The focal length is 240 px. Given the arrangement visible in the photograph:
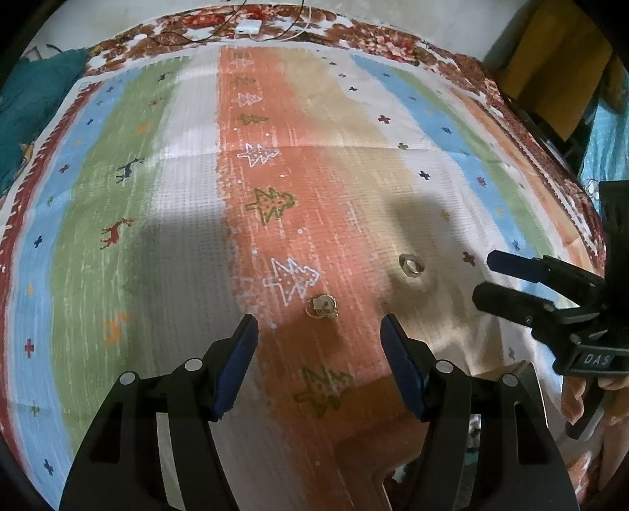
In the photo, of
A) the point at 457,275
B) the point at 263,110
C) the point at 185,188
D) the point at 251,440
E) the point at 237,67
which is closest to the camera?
the point at 251,440

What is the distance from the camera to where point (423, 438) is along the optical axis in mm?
137

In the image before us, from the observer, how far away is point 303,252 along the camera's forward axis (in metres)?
0.185

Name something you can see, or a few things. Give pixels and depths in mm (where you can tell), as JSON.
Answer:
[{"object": "striped cloth", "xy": [189, 219], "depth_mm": 174}, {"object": "gold ring", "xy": [321, 307]}, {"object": "silver ring", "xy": [411, 263]}]

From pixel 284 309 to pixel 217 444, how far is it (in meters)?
0.105

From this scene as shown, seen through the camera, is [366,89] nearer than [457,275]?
No

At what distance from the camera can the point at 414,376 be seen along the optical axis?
72mm

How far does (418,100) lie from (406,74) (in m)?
0.192

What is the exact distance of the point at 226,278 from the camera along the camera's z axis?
0.532 feet

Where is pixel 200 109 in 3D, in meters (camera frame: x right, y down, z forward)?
(-0.153, -0.194, 0.240)

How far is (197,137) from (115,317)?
19.8 centimetres

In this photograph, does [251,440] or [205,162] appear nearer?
[251,440]

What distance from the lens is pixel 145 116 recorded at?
0.719 ft

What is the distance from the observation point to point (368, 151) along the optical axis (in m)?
0.264

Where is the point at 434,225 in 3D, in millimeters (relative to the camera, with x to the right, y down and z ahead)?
(123, -37, 234)

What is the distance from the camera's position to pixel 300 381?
142 millimetres

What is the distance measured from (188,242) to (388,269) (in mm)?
162

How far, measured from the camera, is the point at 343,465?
0.119 meters
